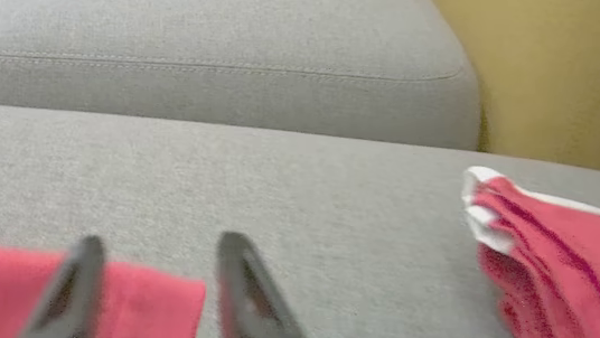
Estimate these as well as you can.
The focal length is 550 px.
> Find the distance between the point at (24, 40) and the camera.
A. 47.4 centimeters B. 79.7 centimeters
A
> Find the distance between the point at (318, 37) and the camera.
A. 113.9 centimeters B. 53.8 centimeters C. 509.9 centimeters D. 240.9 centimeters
B
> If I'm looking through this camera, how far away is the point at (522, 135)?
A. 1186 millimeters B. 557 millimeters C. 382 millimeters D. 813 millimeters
B
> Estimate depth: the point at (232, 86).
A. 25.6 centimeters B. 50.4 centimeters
B
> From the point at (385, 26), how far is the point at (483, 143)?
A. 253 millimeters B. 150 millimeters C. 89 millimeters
B
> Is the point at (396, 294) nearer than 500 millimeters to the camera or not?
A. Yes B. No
A
